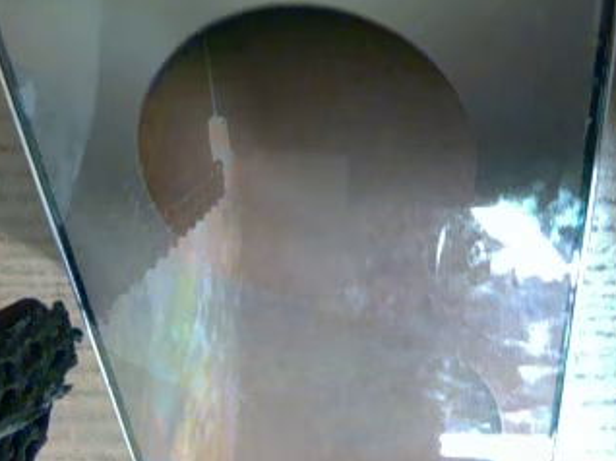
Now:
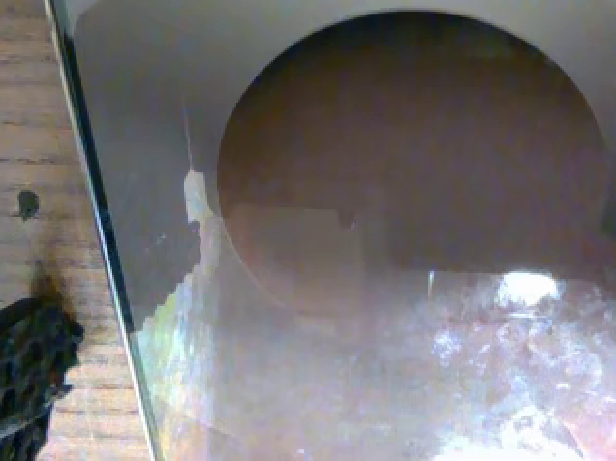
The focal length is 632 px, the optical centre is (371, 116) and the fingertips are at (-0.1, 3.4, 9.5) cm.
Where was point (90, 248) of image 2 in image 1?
[46, 227]
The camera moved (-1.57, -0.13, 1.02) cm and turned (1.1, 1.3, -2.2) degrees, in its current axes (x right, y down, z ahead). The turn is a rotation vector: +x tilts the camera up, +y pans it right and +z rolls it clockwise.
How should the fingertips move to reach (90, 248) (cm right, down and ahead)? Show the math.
Match in image 1: (46, 227)
Lens distortion: small
Corrected for the turn = (46, 227) rotated by (-1.1, -1.3, 2.2) degrees = (22, 228)
Shift in x = 22 − 90 = -68 px
Pixels from centre = 22 − 371 = -349 px
Depth = (focal length × move right − pixels from centre × move ahead) ÷ shift = (632 × (-1.57) − (-349) × 1.02) ÷ (-68) = (-992.24 − (-355.98)) ÷ (-68) = -636.26 ÷ (-68) = 9.4 cm
Right of the camera = (x − centre x) × depth ÷ focal length = (90 − 371) × 9.4 ÷ 632 = -4.2 cm
Down from the camera = (y − centre y) × depth ÷ focal length = (248 − 116) × 9.4 ÷ 632 = 2.0 cm
From the fingertips = (right, down, depth) − fingertips = (-4.2, 2.0, 9.4) − (-0.1, 3.4, 9.5) = (-4.1, -1.4, -0.1) cm
Between the fingers? maybe
